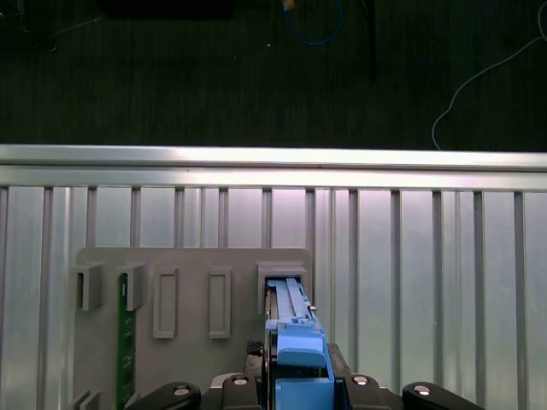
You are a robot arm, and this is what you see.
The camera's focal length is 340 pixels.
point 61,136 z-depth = 44.2 inches
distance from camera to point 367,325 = 12.1 inches
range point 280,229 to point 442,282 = 6.2 inches
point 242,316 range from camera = 11.5 inches
